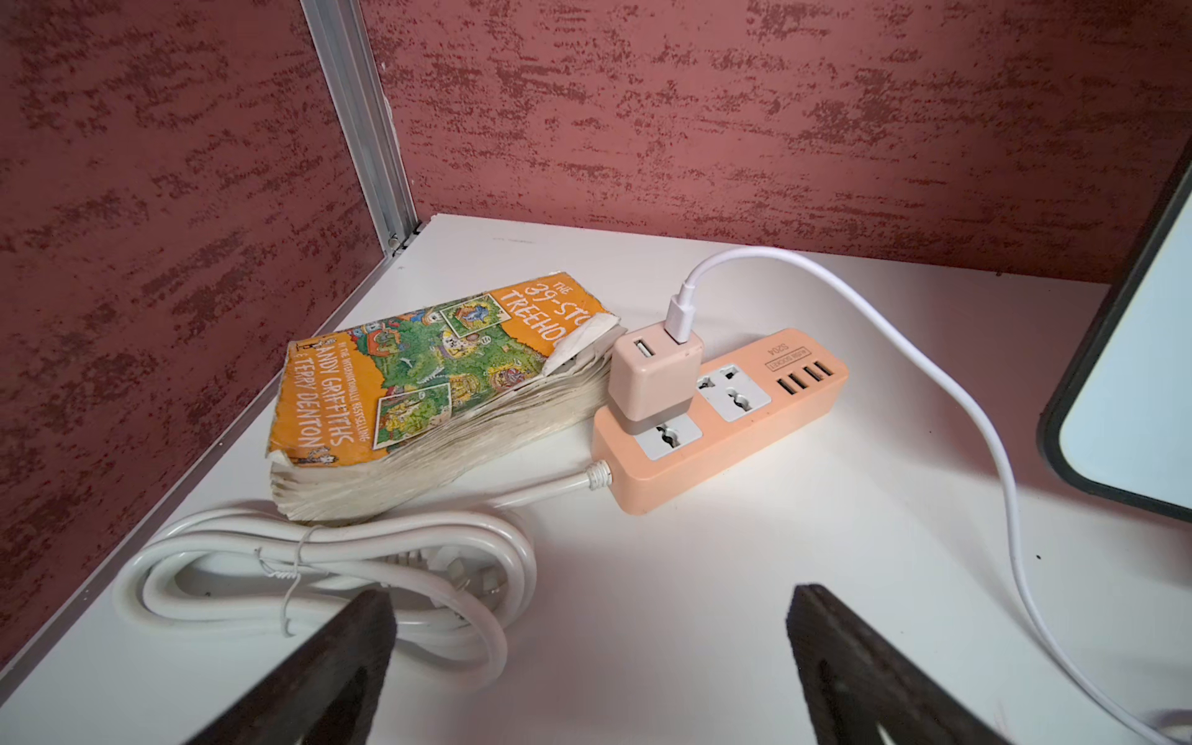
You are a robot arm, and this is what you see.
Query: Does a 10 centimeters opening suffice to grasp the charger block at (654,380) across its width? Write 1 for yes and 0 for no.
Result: 1
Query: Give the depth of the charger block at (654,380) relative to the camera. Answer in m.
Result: About 0.195 meters
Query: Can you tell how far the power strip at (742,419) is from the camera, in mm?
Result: About 229 millimeters
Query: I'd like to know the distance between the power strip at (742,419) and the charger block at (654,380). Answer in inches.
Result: About 2.6 inches
